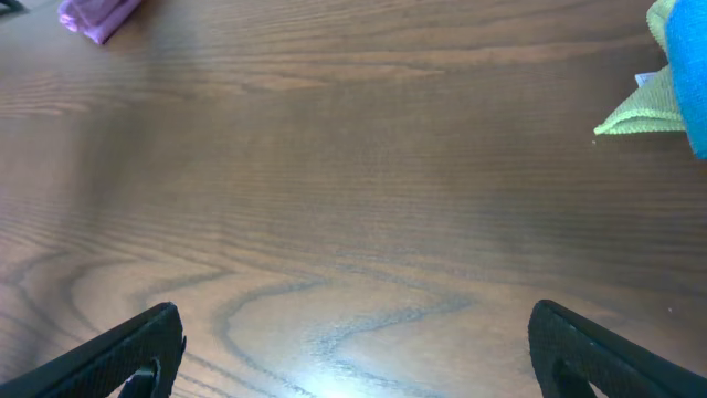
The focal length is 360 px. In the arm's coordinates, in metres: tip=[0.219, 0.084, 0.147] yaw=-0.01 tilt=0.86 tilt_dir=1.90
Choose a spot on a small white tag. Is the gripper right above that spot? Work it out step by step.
Small white tag: pixel (644, 77)
Where the gripper would land: (437, 333)
Offset right in the image ≈ 0.149 m
Offset up in the image ≈ 0.161 m
Image right, in the arm's axes = (cos(yaw), sin(yaw)) = (cos(-0.01), sin(-0.01)) = (1.000, -0.010)
Image up, in the arm's axes = (-sin(yaw), cos(yaw)) = (0.010, 1.000)
Move = offset right · image right + offset up · image up = 0.149 · (1.000, -0.010) + 0.161 · (0.010, 1.000) = (0.151, 0.160) m
Target = tip + move = (0.219, 0.084) + (0.151, 0.160) = (0.370, 0.244) m
Distance to move = √(0.151² + 0.160²) = 0.220 m
Lined up (within 0.02 m)? 0.220 ≥ 0.02, so no
